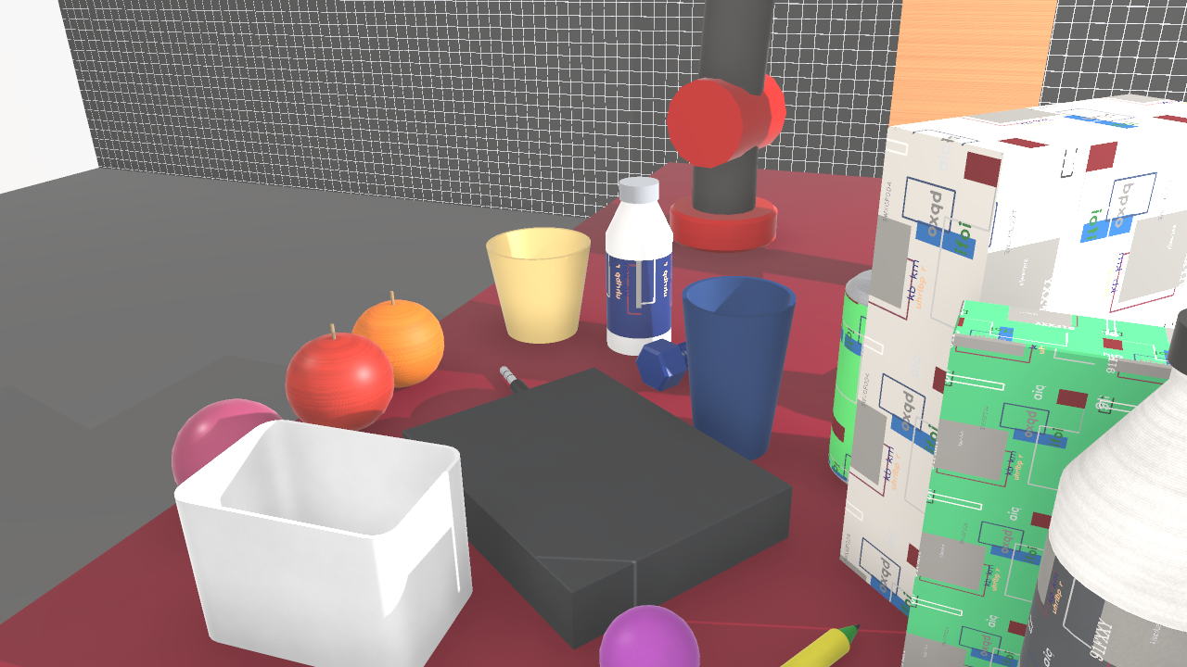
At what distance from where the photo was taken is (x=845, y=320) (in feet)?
1.671

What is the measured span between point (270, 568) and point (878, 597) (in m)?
0.290

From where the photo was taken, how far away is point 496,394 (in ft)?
2.147

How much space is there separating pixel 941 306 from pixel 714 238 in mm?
555

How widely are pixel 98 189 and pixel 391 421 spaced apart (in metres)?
4.832

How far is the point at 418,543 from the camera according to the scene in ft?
1.289

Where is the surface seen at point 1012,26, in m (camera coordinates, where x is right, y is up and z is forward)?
(0.871, 0.640, 1.876)

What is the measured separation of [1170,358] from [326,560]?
31.8cm

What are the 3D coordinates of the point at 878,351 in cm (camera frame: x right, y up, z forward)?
(13.1, -0.8, 41.5)

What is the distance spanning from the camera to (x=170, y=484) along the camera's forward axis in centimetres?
213.0

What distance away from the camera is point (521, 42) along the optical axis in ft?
12.635

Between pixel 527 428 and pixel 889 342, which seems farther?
pixel 527 428

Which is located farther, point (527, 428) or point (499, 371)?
point (499, 371)

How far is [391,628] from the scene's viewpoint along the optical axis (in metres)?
0.389

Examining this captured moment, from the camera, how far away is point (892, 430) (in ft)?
1.368

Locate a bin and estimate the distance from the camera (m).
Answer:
(325,570), 0.384 m

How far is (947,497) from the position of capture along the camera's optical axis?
1.149 feet

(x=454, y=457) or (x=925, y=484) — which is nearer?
(x=925, y=484)
